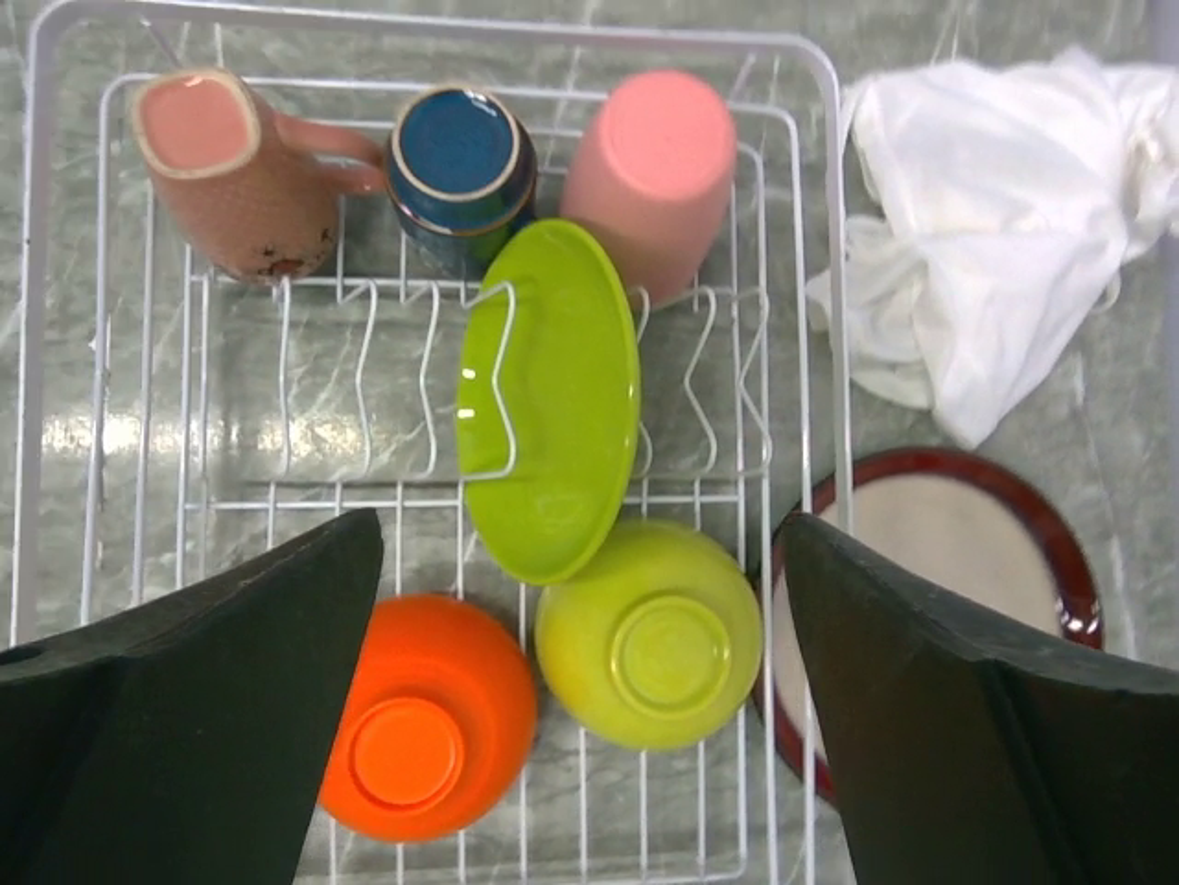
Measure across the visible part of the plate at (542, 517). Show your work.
Actual size ≈ 14.5 cm
Edges: (548, 220), (548, 581)
Size in pixels = 581 - 220 = 361 px
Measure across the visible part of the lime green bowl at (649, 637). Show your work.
Actual size ≈ 9.9 cm
Edges: (571, 714), (735, 566)
Size in pixels = √((735 - 571)² + (714 - 566)²) = 221 px
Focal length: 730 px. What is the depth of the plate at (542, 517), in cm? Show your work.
Depth = focal length × actual size / size in pixels = 730 × 14.5 / 361 = 29.3 cm
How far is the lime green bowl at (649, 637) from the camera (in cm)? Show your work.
Depth = focal length × actual size / size in pixels = 730 × 9.9 / 221 = 32.7 cm
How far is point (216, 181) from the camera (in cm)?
27.0
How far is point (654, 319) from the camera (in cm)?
39.9
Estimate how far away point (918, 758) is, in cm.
8.6
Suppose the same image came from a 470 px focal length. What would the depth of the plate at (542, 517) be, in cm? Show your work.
Depth = focal length × actual size / size in pixels = 470 × 14.5 / 361 = 18.9 cm
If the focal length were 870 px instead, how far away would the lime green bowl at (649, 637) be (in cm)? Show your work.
Depth = focal length × actual size / size in pixels = 870 × 9.9 / 221 = 39.0 cm
